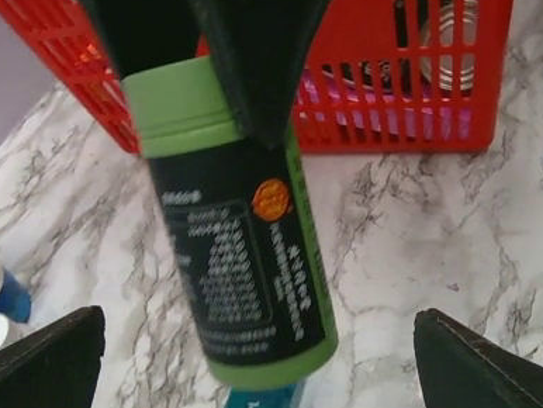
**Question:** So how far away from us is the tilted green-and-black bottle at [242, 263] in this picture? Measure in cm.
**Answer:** 16.9 cm

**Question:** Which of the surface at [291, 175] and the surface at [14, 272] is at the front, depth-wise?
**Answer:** the surface at [291, 175]

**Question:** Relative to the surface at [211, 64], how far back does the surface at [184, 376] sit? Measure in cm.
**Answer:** 25.0 cm

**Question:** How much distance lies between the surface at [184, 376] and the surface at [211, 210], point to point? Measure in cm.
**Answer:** 28.0 cm

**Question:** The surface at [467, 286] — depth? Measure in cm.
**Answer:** 39.0 cm

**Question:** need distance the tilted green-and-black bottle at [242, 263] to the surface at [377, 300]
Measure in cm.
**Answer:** 25.7 cm

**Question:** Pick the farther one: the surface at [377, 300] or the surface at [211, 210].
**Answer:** the surface at [377, 300]

